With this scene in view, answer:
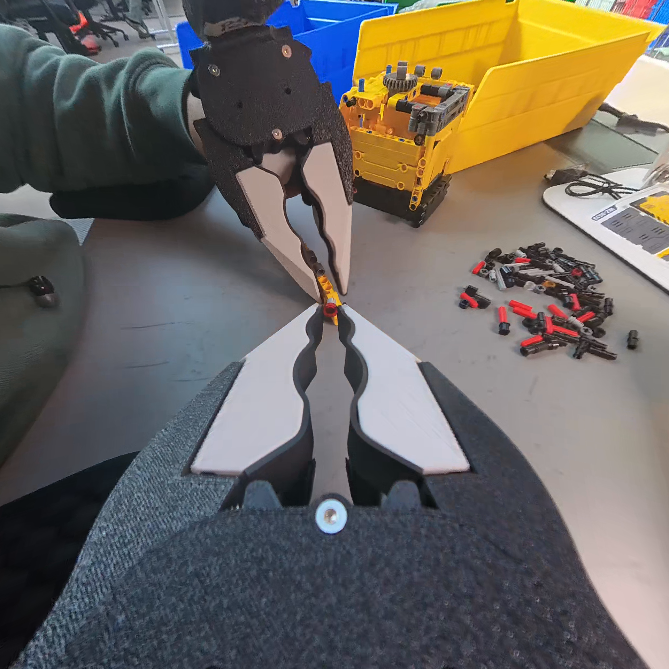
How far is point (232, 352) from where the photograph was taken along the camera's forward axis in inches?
8.26

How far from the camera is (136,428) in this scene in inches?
7.05

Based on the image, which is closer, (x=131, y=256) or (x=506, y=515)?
(x=506, y=515)

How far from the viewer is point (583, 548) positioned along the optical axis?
0.138 m

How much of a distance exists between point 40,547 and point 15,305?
157 millimetres

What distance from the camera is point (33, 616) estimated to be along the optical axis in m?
0.115

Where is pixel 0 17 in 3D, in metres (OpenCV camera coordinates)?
(-2.451, -2.326, 2.060)

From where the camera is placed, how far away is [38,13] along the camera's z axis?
7.383 ft

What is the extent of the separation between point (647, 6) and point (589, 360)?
549.4cm

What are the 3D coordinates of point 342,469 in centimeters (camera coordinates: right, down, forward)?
(0.5, 7.8, 16.2)

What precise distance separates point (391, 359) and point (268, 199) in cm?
14.6

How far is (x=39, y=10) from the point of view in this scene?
2237 millimetres

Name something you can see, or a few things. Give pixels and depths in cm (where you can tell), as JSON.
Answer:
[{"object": "half-built yellow model", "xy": [398, 144], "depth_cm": 24.1}, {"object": "yellow bin", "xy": [524, 73], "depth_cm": 27.3}, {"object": "beam", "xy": [327, 286], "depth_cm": 21.4}, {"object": "blue bin", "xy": [326, 32], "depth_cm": 37.5}, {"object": "instruction sheet", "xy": [633, 224], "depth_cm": 26.5}, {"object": "small red pin", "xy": [330, 311]}]

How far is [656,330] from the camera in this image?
20.9cm

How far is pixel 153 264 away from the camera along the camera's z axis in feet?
0.878

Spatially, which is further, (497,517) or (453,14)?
(453,14)

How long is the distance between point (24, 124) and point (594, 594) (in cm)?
43.6

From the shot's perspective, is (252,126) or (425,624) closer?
(425,624)
